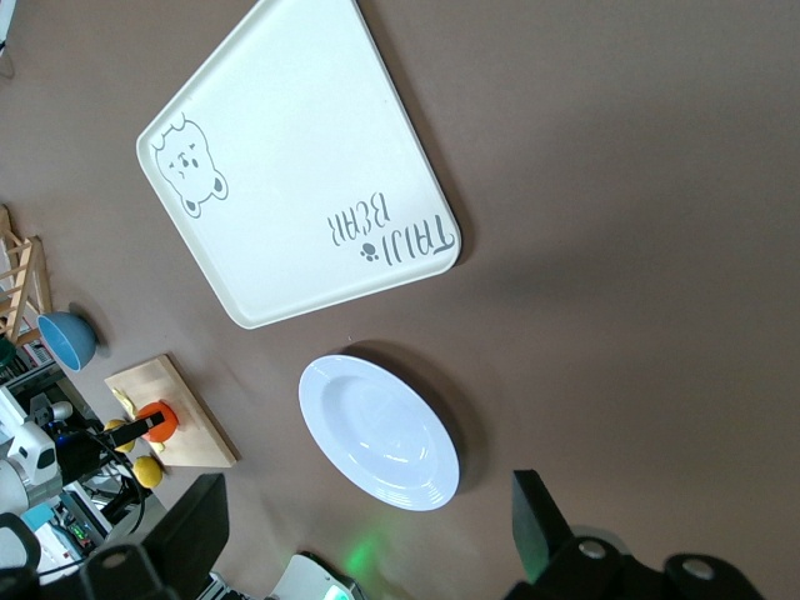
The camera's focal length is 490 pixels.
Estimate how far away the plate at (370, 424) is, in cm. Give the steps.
Actual span ≈ 21.4 cm
Edge pixels: (310, 364), (446, 500)
Span in pixels = √((446 − 310)² + (500 − 364)²) = 192 px
Distance = focal length × actual span / span in pixels = 490 × 21.4 / 192 = 54.6 cm
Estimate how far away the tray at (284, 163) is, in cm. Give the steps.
Actual span ≈ 26.6 cm
Edge pixels: (227, 37), (346, 299)
Span in pixels = √((346 − 227)² + (299 − 37)²) = 288 px
Distance = focal length × actual span / span in pixels = 490 × 26.6 / 288 = 45.3 cm
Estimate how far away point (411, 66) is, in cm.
36.0
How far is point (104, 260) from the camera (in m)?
0.805
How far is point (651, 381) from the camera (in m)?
0.371
